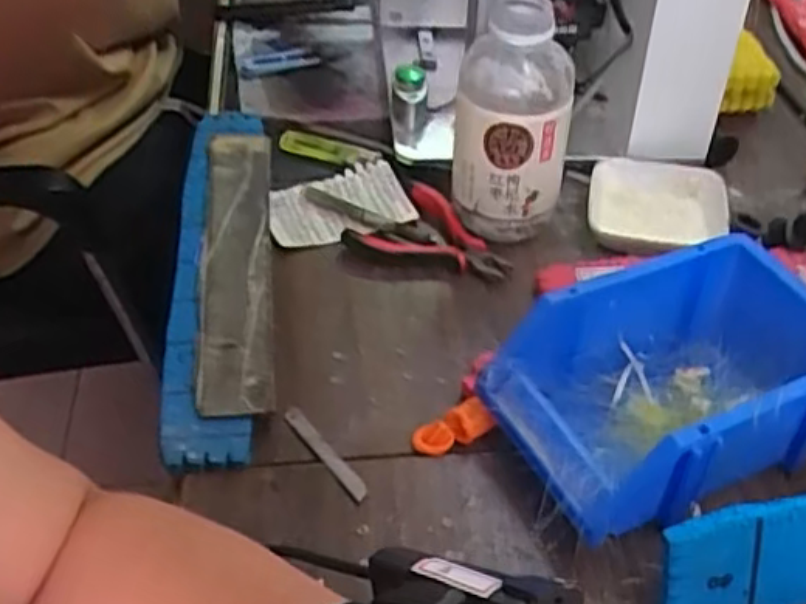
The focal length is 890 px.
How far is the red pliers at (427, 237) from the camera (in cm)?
62.5
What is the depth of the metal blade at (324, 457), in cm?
50.4
